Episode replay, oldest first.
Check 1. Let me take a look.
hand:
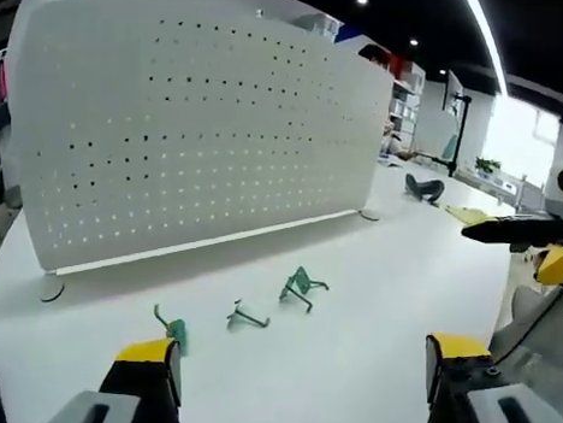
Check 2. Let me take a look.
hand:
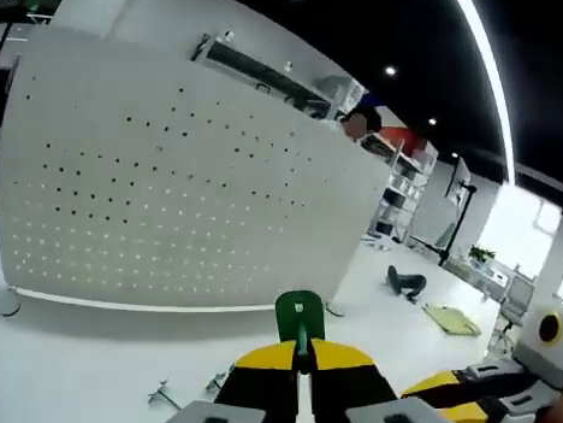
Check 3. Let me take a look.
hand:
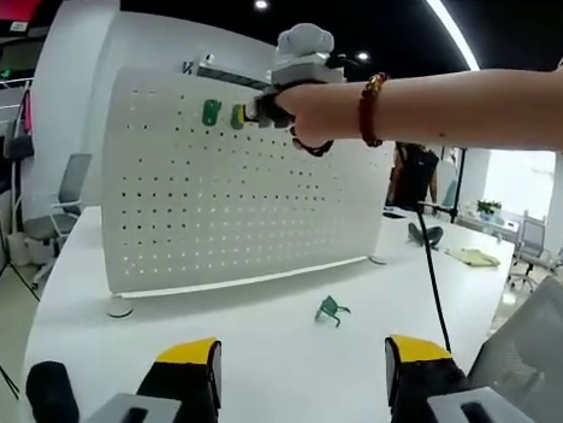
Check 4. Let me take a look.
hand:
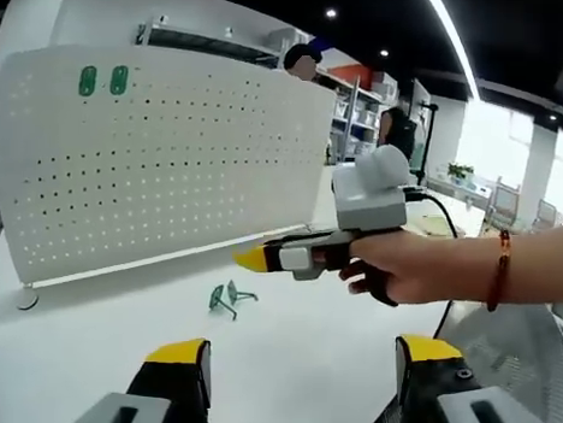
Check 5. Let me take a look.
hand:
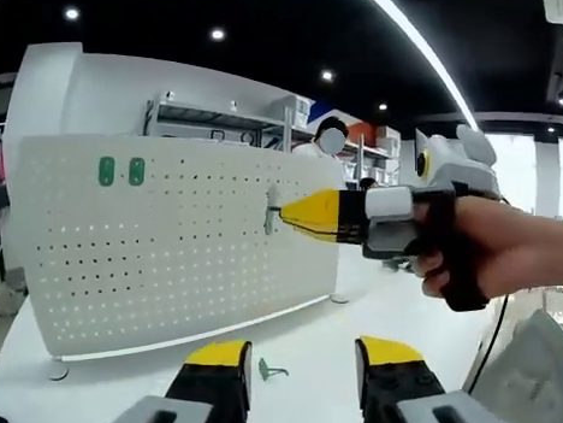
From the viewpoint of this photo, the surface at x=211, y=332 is 45.8 centimetres away.
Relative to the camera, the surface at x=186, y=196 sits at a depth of 41.3 centimetres.
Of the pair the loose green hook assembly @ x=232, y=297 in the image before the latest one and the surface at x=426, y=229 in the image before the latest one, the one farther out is the surface at x=426, y=229 in the image before the latest one.
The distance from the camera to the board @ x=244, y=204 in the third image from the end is 46.2 centimetres.
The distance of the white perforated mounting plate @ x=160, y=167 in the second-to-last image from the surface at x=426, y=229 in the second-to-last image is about 84.7 centimetres.
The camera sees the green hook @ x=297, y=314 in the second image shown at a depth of 12.4 centimetres.
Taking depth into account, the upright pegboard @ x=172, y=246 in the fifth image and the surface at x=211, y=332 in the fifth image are 19.5 centimetres apart.
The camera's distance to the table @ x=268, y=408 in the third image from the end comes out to 21.4 centimetres.
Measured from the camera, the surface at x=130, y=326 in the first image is 22.9 centimetres away.
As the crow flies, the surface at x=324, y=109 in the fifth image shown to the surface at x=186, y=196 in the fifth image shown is 419.8 centimetres.
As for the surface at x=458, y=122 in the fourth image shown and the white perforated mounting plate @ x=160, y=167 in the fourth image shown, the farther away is the surface at x=458, y=122 in the fourth image shown.
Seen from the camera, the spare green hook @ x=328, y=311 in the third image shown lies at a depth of 42.7 centimetres.
